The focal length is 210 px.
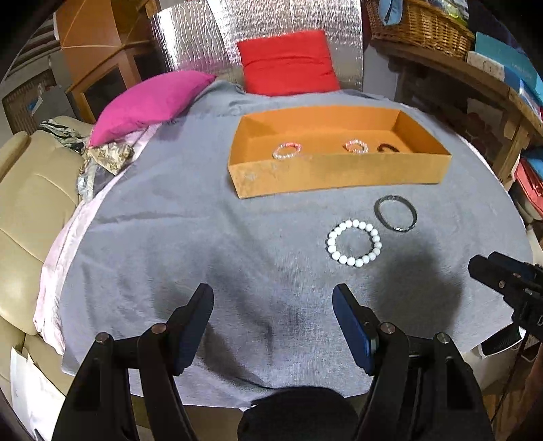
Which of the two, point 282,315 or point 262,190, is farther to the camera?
point 262,190

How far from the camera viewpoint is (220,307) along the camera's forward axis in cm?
21.9

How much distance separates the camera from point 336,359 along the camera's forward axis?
0.171 metres

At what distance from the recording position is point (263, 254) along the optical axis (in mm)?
250

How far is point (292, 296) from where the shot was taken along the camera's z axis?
0.214 m

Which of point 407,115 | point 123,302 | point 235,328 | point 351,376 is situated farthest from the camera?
point 407,115

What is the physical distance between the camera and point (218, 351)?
191 mm

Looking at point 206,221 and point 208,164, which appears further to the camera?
point 208,164

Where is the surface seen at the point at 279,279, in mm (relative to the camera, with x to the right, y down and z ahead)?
(8, 52, 227)

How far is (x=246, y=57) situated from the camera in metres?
0.685

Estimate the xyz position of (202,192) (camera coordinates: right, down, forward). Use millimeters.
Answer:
(-119, -70, 342)

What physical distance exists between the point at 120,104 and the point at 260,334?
710 mm

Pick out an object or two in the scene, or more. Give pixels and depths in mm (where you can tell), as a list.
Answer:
- dark metal bangle (395,213)
- beige sofa (30,210)
- white bead bracelet (354,242)
- orange box (325,173): 274 mm
- wicker basket (421,24)
- grey cloth (203,237): 279 mm

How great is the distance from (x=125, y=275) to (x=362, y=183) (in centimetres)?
38.9

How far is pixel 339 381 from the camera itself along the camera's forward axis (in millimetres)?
159

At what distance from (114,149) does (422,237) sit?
2.713ft

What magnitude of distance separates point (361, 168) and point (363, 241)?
0.106 meters

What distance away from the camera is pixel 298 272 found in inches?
9.00
